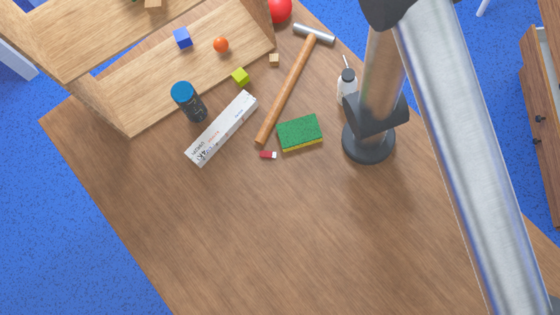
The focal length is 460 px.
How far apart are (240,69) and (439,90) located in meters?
0.700

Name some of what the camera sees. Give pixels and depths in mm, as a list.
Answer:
- cube (182, 37): 1172 mm
- block (240, 77): 1136 mm
- hammer (293, 74): 1130 mm
- plug (267, 154): 1091 mm

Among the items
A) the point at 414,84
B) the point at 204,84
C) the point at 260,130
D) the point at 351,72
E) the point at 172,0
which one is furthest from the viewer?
the point at 204,84

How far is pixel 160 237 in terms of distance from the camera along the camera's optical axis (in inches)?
42.11

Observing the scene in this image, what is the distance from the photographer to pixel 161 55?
3.952 ft

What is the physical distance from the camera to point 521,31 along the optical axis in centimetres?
207.7

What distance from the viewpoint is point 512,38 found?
207.2 centimetres

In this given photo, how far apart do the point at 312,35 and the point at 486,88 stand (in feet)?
3.900

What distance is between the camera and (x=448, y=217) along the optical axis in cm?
101.6

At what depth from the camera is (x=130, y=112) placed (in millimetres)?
1165

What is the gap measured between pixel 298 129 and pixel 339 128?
10.1 centimetres

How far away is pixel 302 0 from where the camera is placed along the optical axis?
7.360 ft

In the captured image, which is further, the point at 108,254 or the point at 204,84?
the point at 108,254

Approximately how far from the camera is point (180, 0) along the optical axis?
88.8cm

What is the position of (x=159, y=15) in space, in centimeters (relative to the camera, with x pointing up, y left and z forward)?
(27.1, 23.2, 88.3)

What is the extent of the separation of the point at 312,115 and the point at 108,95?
1.742 ft

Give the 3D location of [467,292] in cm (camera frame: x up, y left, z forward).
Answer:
(-28.2, -39.4, 96.7)

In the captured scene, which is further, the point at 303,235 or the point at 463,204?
the point at 303,235
